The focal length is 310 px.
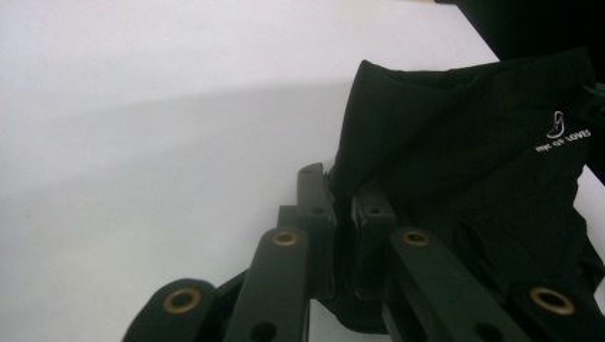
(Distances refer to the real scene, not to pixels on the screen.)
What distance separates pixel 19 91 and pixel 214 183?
11.2 centimetres

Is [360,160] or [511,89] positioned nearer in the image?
[360,160]

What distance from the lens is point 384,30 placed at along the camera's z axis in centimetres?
36.7

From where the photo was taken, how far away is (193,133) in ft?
0.645

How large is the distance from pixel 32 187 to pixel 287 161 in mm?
139

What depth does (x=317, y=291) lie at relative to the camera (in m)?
0.085

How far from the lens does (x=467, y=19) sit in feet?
1.654

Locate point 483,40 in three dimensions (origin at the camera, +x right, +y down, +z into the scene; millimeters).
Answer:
(288, -209, 491)

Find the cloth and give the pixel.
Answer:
(455, 156)

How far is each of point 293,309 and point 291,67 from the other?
241 mm

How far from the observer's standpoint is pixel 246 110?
22.3cm

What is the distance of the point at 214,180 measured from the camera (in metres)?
0.188

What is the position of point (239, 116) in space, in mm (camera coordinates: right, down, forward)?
(-45, -39, 218)

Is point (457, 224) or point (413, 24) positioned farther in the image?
point (413, 24)

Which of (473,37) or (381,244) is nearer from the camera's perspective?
(381,244)

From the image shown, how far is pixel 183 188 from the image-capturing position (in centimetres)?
17.7

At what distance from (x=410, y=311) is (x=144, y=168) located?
15.7cm

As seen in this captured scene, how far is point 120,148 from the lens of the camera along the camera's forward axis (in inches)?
6.78
